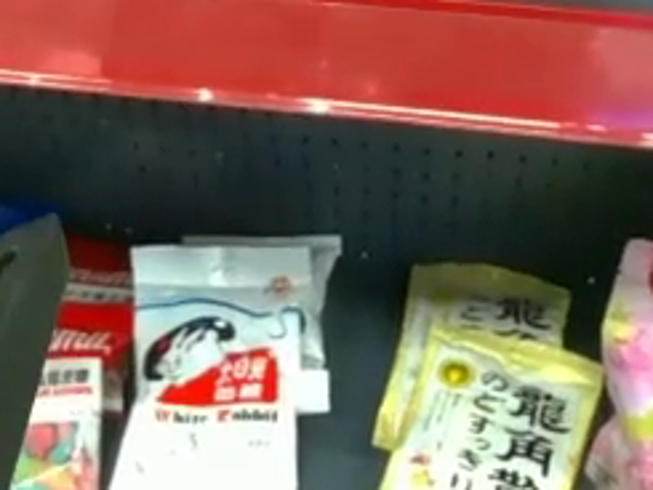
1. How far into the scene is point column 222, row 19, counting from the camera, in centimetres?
28.8 cm
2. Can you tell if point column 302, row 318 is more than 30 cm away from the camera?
yes
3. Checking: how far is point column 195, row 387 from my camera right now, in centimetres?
63.6 cm
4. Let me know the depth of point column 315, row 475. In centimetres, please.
62.2 cm
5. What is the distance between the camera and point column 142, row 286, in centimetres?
69.3 cm
